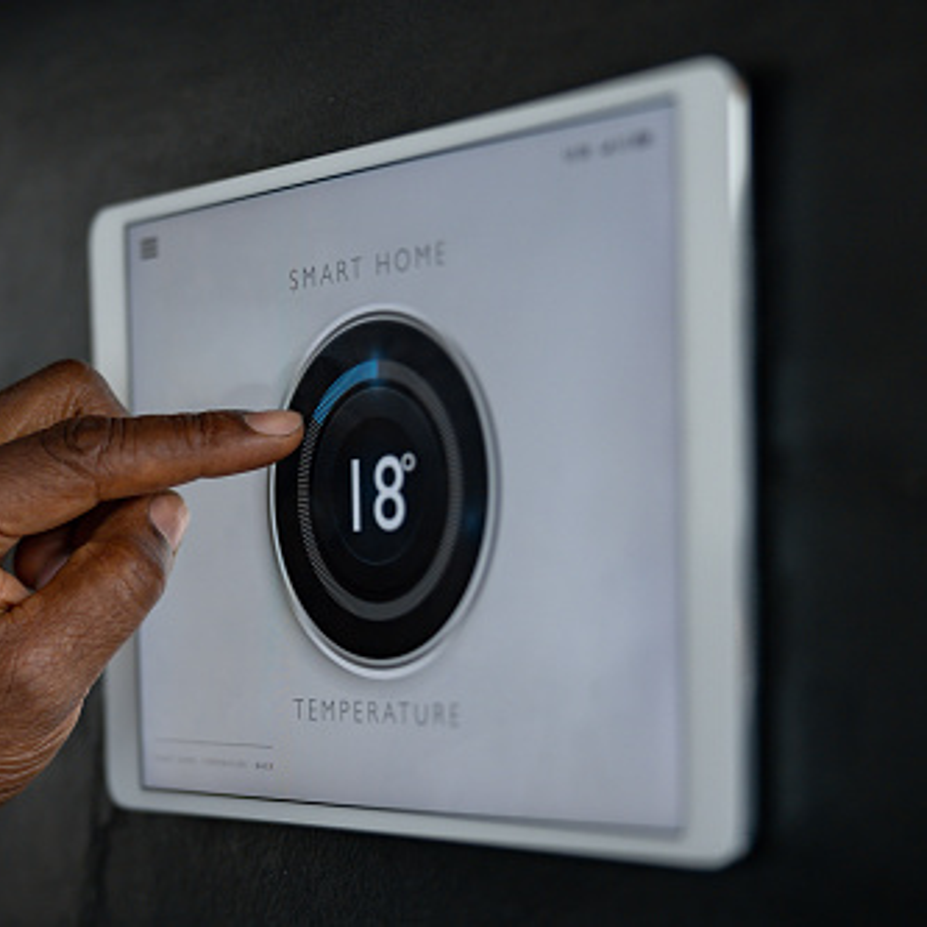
<question>The smart thermostat located at (460, 480) — depth?</question>
<answer>55.6 cm</answer>
